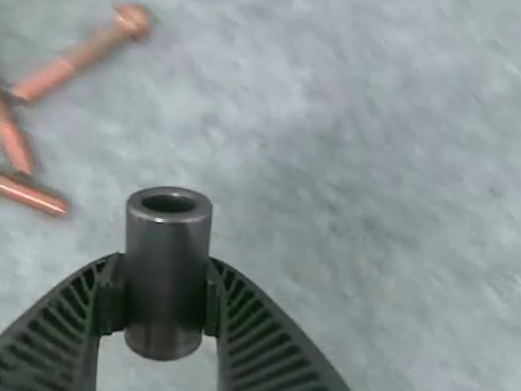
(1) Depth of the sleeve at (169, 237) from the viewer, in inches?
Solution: The camera is 4.5 in from the sleeve at (169, 237).
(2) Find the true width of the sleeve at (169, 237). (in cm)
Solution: Maybe 1.9 cm.
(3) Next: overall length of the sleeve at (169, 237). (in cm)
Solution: I'd put the sleeve at (169, 237) at 4.2 cm.
